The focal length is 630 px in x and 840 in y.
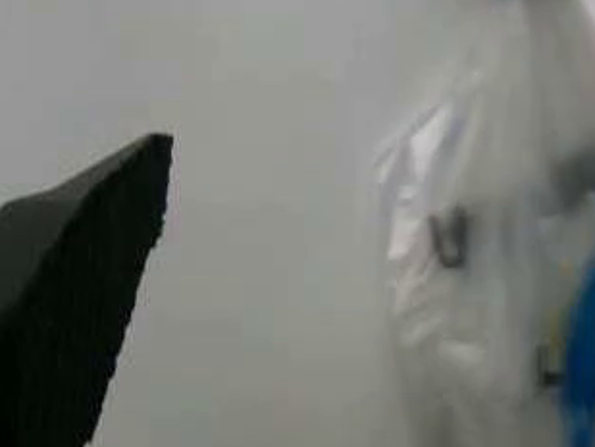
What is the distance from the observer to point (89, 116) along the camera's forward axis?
38.8cm

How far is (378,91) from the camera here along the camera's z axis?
16.14 inches

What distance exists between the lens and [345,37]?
0.404 metres

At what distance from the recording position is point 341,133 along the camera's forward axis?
16.11 inches

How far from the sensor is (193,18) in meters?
0.391

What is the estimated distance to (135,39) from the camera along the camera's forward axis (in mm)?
387

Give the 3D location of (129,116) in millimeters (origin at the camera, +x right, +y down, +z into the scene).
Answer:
(-101, -50, 391)

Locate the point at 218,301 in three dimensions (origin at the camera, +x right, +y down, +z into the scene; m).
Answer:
(-0.048, 0.036, 0.409)

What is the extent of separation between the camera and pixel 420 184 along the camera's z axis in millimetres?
407

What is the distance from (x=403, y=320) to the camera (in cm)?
41.1

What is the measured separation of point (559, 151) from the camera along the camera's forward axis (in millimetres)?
413

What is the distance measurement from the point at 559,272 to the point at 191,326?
0.247 meters

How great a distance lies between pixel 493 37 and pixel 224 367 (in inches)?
9.54

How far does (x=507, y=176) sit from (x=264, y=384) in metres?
0.191

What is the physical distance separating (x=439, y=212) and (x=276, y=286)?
0.370 feet

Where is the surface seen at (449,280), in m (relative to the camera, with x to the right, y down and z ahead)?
(0.102, 0.028, 0.408)

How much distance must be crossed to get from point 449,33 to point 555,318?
165 mm

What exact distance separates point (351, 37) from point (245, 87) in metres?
0.074
